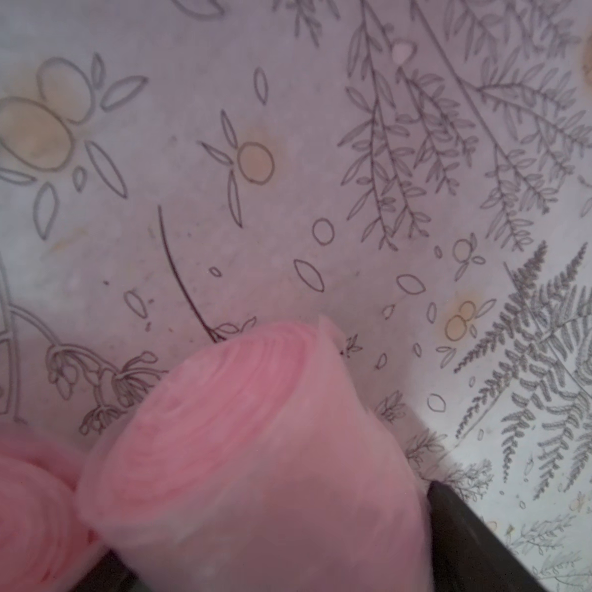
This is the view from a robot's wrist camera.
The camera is 8.0 cm above the table.
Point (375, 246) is 0.0 cm above the table.
